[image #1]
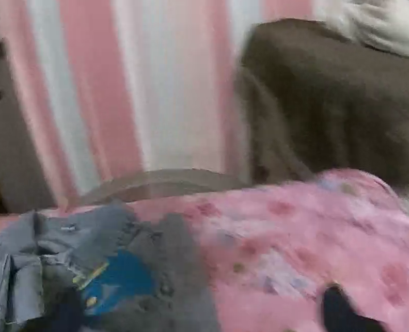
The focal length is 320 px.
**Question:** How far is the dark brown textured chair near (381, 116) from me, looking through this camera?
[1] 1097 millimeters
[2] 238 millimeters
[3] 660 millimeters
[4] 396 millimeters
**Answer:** 4

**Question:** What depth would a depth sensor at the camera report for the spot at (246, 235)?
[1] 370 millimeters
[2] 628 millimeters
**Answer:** 1

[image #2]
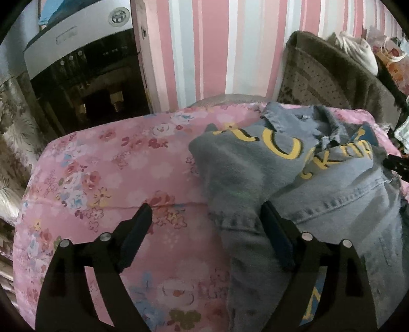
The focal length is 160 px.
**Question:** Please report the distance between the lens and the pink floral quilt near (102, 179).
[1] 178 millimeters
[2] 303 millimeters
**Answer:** 1

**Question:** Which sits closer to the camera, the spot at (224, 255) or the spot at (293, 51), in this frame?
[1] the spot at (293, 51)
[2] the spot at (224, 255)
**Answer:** 2

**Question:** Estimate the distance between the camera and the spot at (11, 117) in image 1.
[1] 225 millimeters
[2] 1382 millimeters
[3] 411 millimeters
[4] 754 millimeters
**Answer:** 4

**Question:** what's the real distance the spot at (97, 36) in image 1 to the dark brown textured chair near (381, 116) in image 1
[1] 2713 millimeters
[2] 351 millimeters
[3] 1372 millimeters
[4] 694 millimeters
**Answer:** 4

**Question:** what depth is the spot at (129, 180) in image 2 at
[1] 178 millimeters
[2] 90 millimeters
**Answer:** 1

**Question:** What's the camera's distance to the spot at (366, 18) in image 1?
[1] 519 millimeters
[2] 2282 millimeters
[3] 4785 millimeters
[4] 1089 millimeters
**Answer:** 1

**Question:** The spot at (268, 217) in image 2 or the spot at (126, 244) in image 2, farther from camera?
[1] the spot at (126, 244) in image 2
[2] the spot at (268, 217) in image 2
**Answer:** 2

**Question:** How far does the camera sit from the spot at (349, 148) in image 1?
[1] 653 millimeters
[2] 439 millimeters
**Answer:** 2

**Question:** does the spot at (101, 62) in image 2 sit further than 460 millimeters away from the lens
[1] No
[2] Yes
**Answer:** 1

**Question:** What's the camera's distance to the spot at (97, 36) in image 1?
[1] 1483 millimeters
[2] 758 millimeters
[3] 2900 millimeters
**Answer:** 2

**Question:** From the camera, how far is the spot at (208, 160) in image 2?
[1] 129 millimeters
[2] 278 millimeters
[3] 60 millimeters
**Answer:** 1

